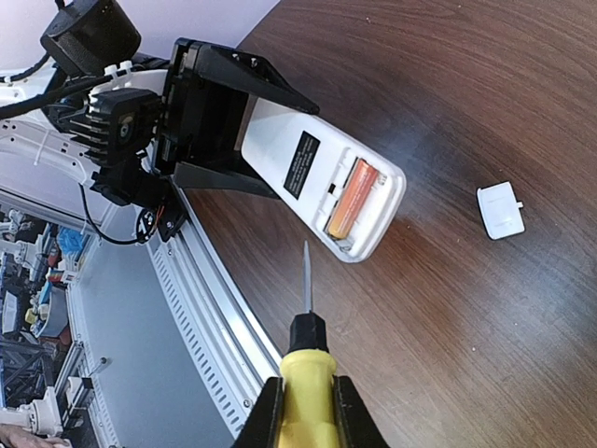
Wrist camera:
please estimate depth for the orange battery
Give it in cm.
By my estimate, the orange battery is 15 centimetres from the camera.

Teleop here, how wide is the orange battery so I can set the jaws? Give it in cm.
The estimated width of the orange battery is 1 centimetre.

